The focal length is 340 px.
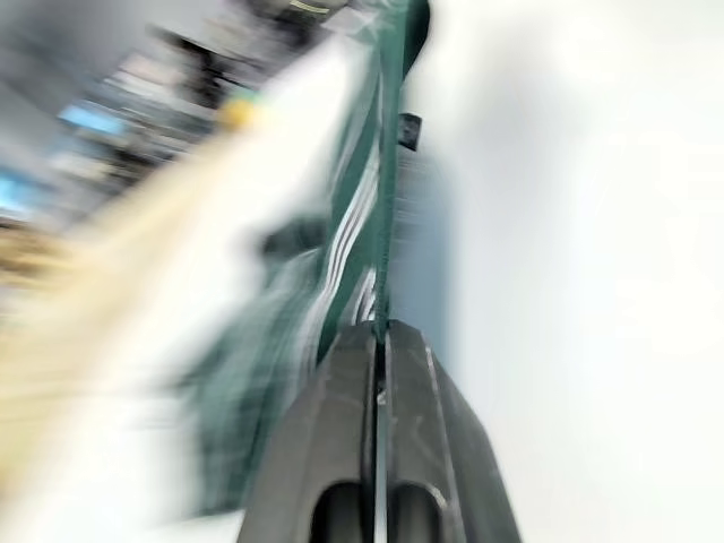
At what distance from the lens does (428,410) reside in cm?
6.1

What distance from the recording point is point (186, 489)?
15.8 cm

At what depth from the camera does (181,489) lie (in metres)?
0.160

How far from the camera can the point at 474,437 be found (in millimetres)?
60

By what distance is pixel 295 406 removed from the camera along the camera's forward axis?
0.063 m

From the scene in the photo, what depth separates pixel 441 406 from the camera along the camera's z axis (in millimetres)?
62

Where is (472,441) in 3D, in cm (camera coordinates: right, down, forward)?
(1.8, 2.5, 5.9)

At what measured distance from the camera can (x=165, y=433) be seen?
7.41 inches

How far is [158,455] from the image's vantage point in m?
0.185

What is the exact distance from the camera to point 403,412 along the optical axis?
6.1 centimetres
